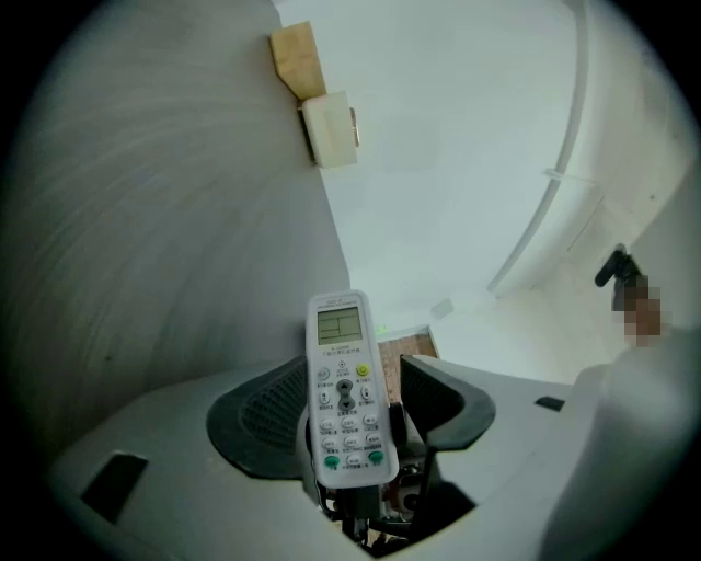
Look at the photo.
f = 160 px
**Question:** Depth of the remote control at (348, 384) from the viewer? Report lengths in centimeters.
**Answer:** About 9.0 centimeters from the camera.

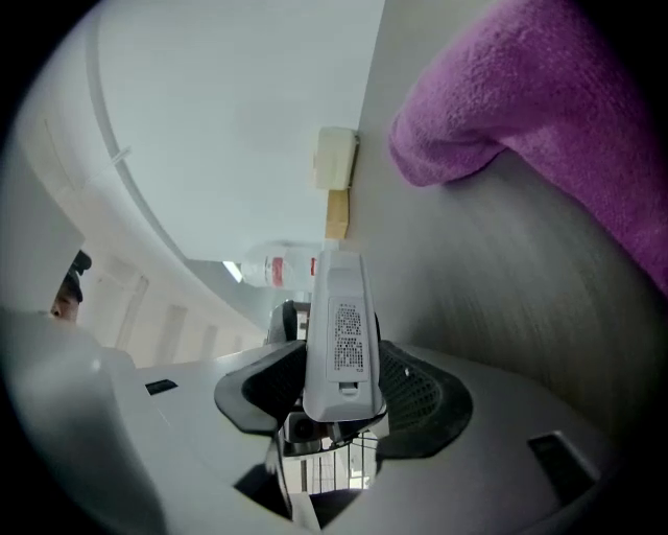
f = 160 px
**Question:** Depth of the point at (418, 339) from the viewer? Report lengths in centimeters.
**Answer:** About 11.2 centimeters from the camera.

